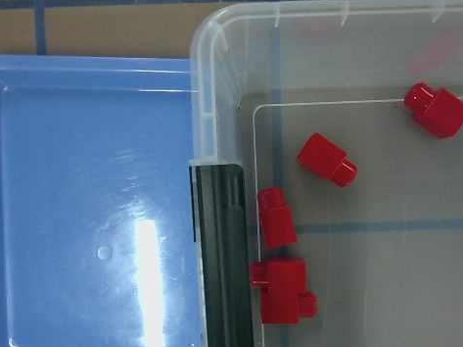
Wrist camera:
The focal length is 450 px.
Now find how far the blue tray at <83, 287> is from the red block at <440, 113>. Round it.
Approx. 16 inches.
Along the viewing direction, how far away is the blue tray? Round it.
Approx. 19 inches.
